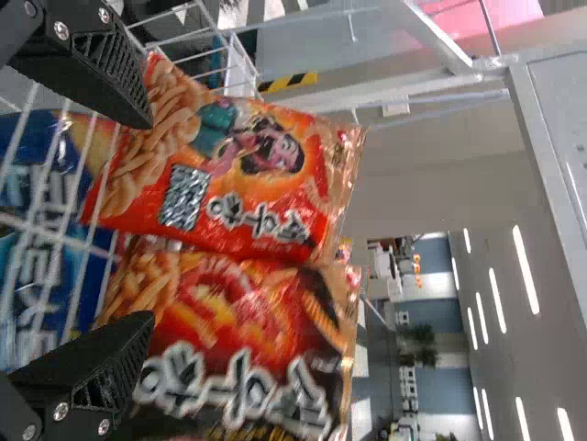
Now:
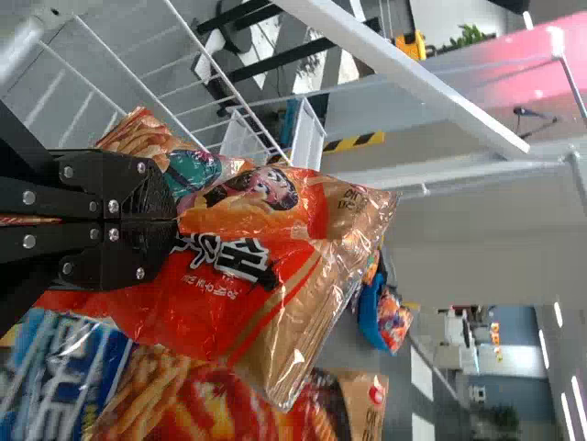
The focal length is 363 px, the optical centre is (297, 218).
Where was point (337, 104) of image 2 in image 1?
[267, 40]
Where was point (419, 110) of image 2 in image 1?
[350, 49]
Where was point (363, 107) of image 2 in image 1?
[294, 46]
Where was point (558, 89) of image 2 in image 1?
[475, 29]
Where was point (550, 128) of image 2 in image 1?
hidden
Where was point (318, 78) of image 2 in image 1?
[243, 14]
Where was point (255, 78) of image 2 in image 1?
[175, 11]
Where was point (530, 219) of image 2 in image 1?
[451, 152]
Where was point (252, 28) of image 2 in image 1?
out of view
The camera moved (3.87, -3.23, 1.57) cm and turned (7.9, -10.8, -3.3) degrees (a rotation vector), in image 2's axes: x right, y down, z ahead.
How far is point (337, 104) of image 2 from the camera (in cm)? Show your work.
Same point in image 1: (267, 40)
Lens distortion: small
With the camera's turn undone = (267, 40) rotated by (-7.9, 10.8, 3.3) degrees = (344, 99)
Disparity in x = 344 - 337 = 7 px, too small to triangulate
Depth ≈ 220.3 cm
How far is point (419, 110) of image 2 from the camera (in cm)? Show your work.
Same point in image 1: (350, 49)
Lens distortion: small
With the camera's turn undone = (350, 49) rotated by (-7.9, 10.8, 3.3) degrees = (426, 105)
Disparity in x = 426 - 419 = 7 px, too small to triangulate
Depth ≈ 188.1 cm
